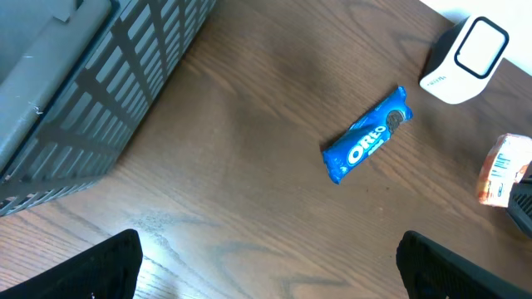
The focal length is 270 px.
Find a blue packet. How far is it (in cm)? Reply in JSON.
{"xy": [370, 132], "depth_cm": 41.3}
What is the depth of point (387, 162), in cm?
45.6
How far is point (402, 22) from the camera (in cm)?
50.3
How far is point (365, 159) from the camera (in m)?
0.448
